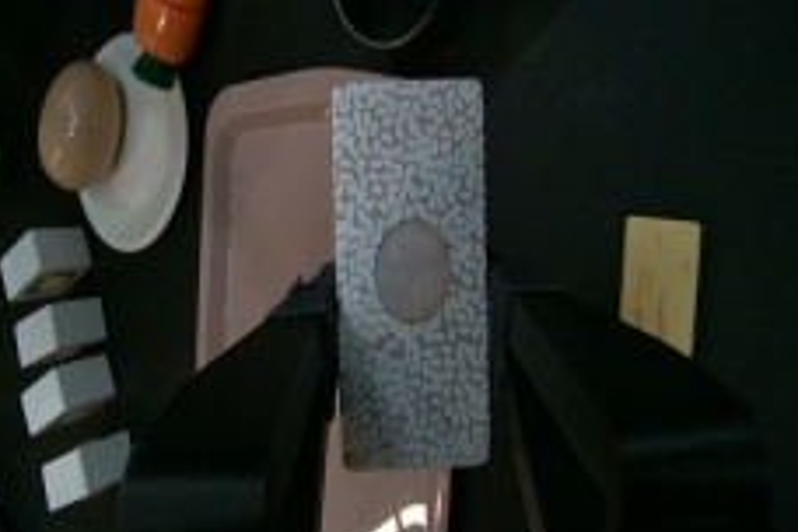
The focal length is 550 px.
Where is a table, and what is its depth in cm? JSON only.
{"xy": [722, 54], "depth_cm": 21.4}
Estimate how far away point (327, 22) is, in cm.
29.9
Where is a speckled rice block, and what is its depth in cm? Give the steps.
Position in the image: (414, 264)
Edge pixels: (341, 276), (484, 271)
Size in pixels = √((484 - 341)² + (276 - 271)²) = 143 px
Actual size ≈ 3.2 cm
Depth = focal length · actual size / size in pixels = 550 · 3.2 / 143 = 12.3 cm
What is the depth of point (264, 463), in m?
0.072
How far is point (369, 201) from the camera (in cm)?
12.3
